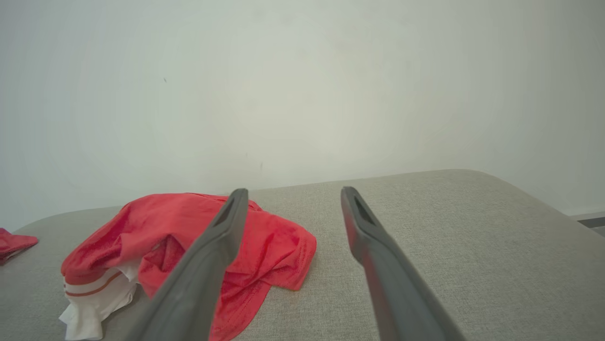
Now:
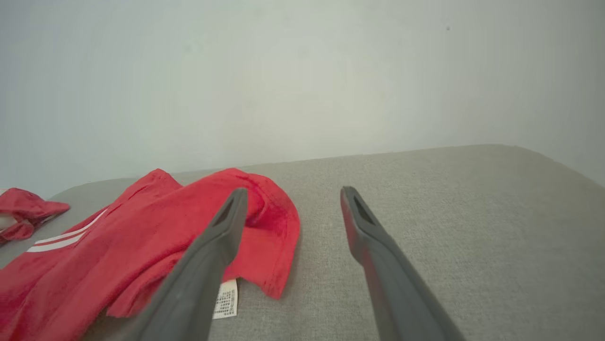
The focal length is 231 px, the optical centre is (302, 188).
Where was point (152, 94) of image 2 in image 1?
[130, 125]
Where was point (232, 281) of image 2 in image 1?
hidden
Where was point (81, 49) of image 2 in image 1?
[59, 81]
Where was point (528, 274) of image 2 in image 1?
[480, 294]
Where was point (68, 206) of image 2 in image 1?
[36, 240]
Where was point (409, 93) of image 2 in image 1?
[376, 124]
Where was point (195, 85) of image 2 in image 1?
[174, 117]
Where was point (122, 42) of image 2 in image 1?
[101, 76]
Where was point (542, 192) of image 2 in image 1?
[495, 215]
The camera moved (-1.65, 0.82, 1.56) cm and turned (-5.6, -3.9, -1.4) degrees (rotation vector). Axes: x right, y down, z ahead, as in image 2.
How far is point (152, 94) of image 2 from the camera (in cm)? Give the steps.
Match in image 1: (130, 125)
Lens distortion: small
With the camera's turn undone = (130, 125) rotated by (5.6, 3.9, 1.4) degrees = (150, 100)
Disparity in y = 100 - 94 = 6 px, too small to triangulate
Depth ≈ 58.5 cm
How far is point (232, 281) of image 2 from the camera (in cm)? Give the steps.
Match in image 1: hidden, so can't triangulate
Depth ≈ 22.1 cm
